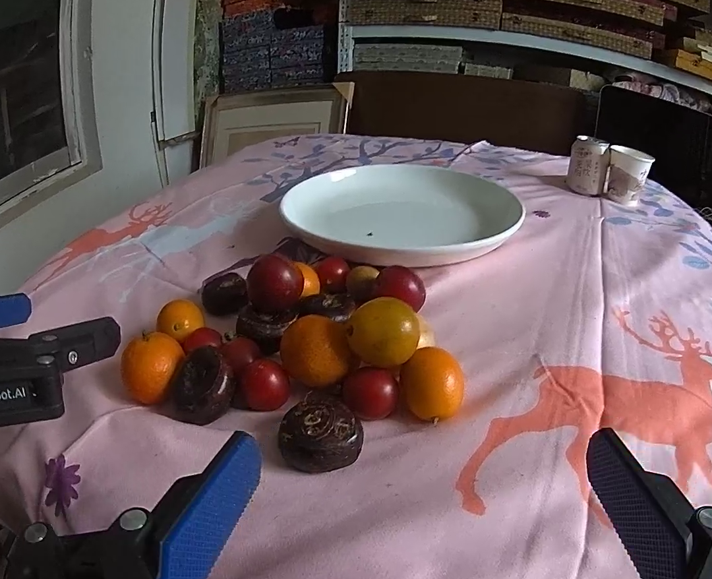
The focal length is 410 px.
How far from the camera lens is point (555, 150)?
1.204 meters

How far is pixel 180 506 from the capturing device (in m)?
0.075

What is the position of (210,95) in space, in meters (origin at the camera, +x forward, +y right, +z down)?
(1.603, -0.682, -0.865)

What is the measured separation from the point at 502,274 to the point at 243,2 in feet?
5.826

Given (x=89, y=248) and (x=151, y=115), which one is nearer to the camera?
(x=89, y=248)

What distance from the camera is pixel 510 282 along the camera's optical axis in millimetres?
335

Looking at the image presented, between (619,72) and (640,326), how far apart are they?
1.350 m

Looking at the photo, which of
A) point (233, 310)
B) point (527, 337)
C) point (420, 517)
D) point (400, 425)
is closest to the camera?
point (420, 517)

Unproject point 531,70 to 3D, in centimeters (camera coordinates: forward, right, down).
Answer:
(123.0, 59.8, -82.1)

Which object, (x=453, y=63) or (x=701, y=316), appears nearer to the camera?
(x=701, y=316)

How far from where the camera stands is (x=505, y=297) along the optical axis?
316mm

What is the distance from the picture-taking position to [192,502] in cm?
7.6

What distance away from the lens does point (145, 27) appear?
46.04 inches

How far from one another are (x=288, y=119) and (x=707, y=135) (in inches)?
59.16

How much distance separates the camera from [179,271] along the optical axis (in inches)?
14.95

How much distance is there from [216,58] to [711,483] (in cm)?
201.9

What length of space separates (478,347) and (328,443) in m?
0.131

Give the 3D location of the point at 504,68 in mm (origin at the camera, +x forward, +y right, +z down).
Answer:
(1237, 493, -811)

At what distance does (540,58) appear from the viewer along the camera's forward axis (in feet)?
3.985

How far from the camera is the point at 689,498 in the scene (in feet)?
0.439

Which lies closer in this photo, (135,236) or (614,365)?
(614,365)

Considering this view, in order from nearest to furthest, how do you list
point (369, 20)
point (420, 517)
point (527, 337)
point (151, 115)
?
point (420, 517), point (527, 337), point (369, 20), point (151, 115)
